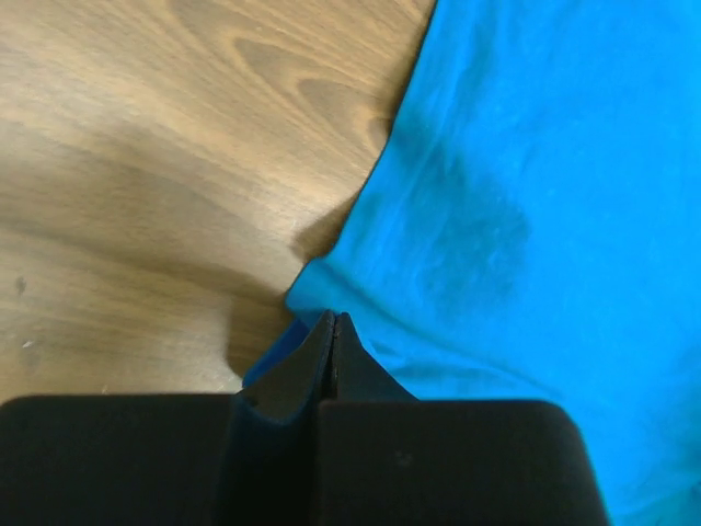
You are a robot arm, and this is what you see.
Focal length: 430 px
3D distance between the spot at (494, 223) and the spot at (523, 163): 3.7 centimeters
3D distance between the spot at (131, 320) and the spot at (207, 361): 3.4 centimeters
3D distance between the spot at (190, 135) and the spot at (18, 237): 6.4 centimeters
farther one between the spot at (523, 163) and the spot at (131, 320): The spot at (523, 163)
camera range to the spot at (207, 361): 17.5 centimeters
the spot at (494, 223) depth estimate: 23.4 centimeters
